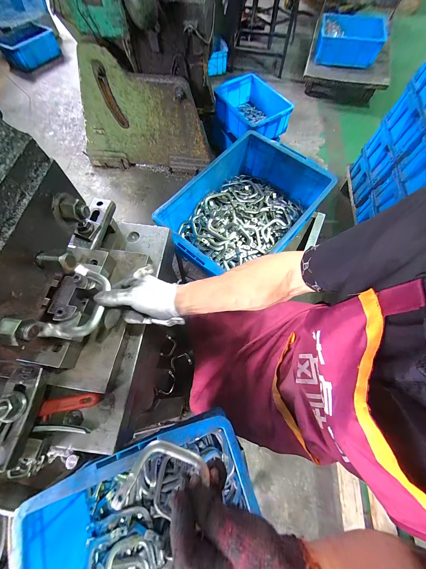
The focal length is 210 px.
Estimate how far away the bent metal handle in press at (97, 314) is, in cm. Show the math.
Edges: (92, 265), (43, 337)
True size ≈ 13.1 cm
Apparent size = √((92 - 43)² + (337 - 265)²) = 87 px
Distance from the camera = focal length · true size / apparent size = 210 · 13.1 / 87 = 31.6 cm
